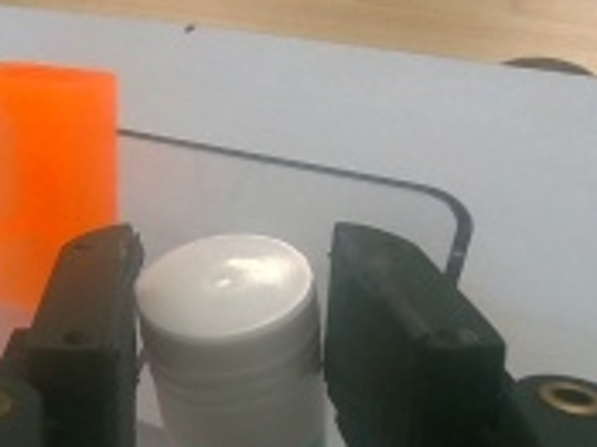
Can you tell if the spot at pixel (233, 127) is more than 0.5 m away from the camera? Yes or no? No
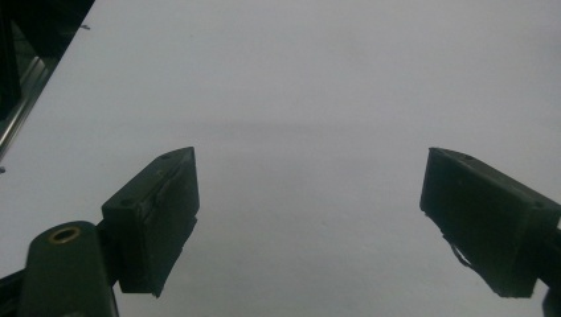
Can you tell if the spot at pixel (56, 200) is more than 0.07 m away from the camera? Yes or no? Yes
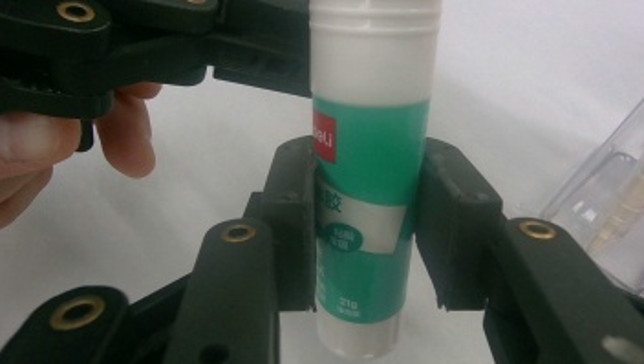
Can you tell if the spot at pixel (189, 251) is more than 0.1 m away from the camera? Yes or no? Yes
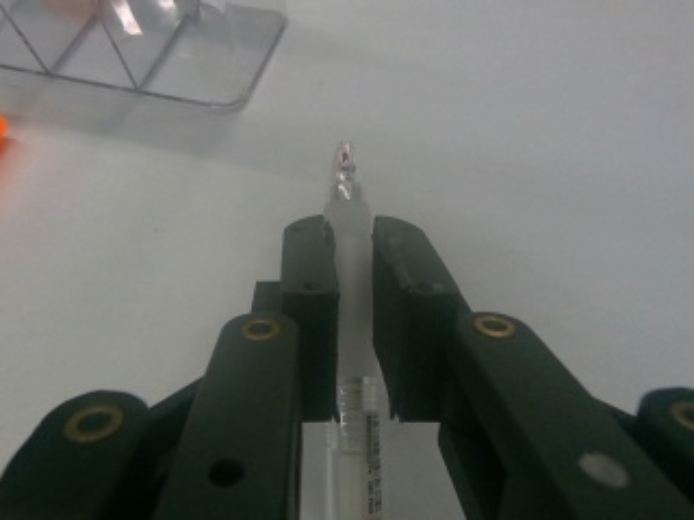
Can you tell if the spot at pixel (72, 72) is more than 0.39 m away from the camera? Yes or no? No
